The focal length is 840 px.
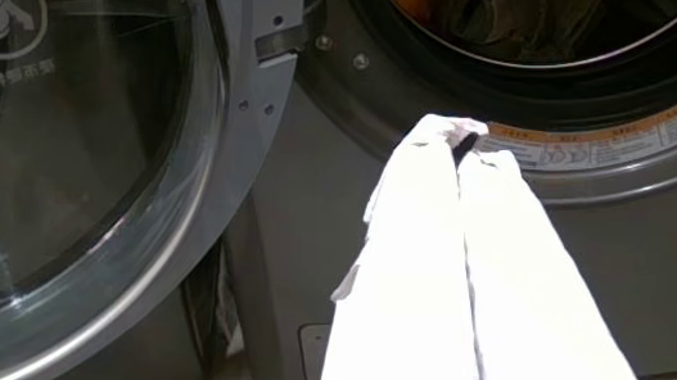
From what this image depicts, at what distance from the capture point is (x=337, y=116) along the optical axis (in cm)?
71.3

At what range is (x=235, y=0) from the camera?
22.04 inches

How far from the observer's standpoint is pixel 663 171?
0.77 meters

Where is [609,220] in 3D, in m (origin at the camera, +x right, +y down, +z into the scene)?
(0.254, 0.028, 0.786)

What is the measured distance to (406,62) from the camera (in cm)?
73.0

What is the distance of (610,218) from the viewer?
2.580ft

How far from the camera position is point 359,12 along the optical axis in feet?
2.28

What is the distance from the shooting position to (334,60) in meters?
0.70

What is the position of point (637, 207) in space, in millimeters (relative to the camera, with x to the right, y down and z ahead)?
(279, 16, 781)

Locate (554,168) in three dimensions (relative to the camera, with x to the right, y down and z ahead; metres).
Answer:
(0.196, -0.020, 0.765)

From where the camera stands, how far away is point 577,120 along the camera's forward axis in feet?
2.51

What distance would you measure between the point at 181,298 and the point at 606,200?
1.423 feet

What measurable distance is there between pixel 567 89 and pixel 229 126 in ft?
1.13

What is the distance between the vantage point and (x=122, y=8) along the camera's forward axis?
0.55 meters

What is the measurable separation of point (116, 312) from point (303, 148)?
0.696 feet
